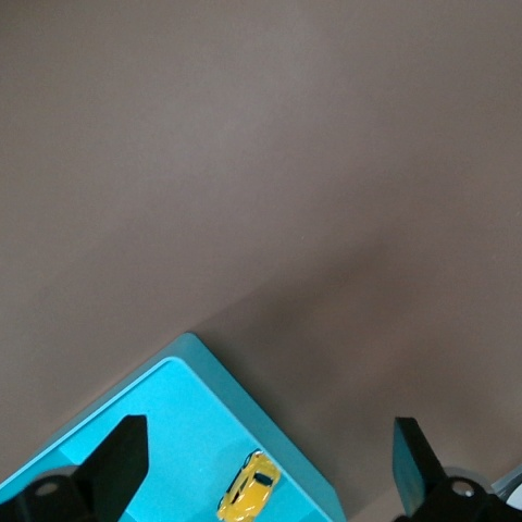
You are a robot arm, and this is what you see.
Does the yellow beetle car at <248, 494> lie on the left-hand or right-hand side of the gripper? Left.
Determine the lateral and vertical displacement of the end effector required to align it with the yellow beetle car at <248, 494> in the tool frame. 5.1 centimeters to the left / 24.0 centimeters down.
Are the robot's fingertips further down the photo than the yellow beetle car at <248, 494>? No.
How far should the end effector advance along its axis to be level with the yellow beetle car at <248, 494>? Approximately 31.7 centimeters.
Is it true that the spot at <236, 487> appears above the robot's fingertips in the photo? No.
